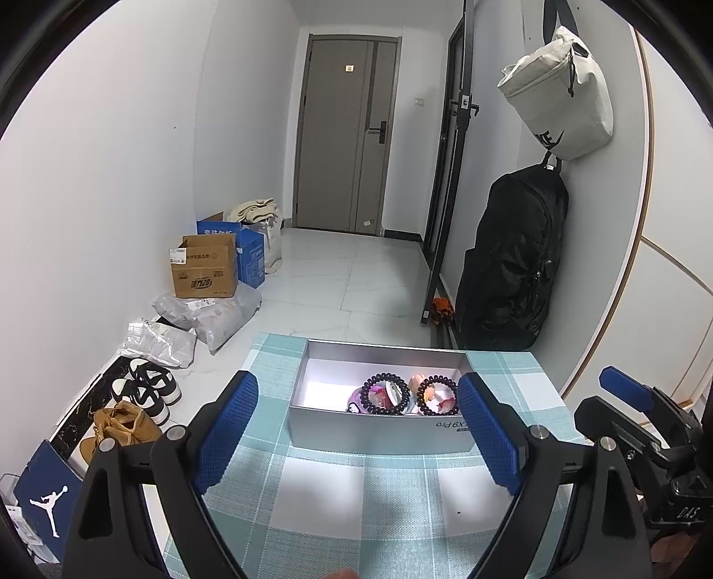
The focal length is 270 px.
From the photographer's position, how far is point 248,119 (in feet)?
4.44

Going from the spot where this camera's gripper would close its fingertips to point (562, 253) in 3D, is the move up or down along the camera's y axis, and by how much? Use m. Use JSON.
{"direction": "up", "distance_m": 0.145}

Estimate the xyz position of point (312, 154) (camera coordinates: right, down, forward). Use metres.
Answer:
(-0.391, -1.349, 2.206)

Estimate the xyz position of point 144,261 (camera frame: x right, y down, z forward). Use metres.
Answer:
(-0.798, -0.160, 0.804)

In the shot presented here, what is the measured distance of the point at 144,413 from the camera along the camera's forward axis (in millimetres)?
527

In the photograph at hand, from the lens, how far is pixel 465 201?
120.1 centimetres

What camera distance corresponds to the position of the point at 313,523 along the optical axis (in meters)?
0.17

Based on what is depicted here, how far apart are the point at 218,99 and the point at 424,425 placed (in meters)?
1.56

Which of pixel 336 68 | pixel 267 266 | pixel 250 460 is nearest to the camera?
pixel 250 460

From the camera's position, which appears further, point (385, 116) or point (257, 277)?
point (385, 116)

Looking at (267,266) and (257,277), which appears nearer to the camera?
(257,277)

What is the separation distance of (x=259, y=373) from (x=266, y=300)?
103.6cm

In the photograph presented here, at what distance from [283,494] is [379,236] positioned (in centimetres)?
247.0

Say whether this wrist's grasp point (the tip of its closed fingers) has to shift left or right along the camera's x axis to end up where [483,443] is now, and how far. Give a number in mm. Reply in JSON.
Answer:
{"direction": "right", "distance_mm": 44}

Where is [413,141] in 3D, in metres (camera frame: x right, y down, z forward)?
(0.504, -1.416, 2.057)

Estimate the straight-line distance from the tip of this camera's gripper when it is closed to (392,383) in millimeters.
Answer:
167

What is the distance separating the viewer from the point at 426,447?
23.0 cm

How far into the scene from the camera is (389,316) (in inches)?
50.46

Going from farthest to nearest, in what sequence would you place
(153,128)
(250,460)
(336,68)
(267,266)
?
1. (336,68)
2. (267,266)
3. (153,128)
4. (250,460)

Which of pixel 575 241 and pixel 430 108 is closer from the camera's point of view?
pixel 575 241

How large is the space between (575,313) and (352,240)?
6.600 ft

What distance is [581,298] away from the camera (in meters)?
0.41

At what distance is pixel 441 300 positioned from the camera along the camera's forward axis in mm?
1297

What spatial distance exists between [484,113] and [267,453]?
4.543 ft

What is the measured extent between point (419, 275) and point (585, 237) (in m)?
1.39

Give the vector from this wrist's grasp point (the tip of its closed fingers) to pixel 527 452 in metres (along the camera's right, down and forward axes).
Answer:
(0.050, 0.008, -0.071)

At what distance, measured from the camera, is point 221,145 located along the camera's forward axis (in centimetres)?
116.5
